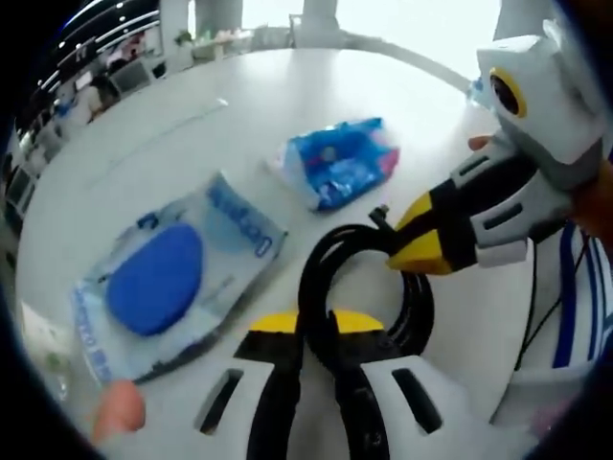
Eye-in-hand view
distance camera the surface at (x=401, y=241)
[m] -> I'd say 0.140 m.
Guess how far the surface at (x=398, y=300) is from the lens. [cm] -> Around 13.9 cm.
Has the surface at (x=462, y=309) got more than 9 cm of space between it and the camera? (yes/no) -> yes
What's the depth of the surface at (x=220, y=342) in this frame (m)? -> About 0.108 m.
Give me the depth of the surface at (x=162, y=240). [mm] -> That's 134 mm.
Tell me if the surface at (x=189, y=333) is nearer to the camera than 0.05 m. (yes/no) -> no
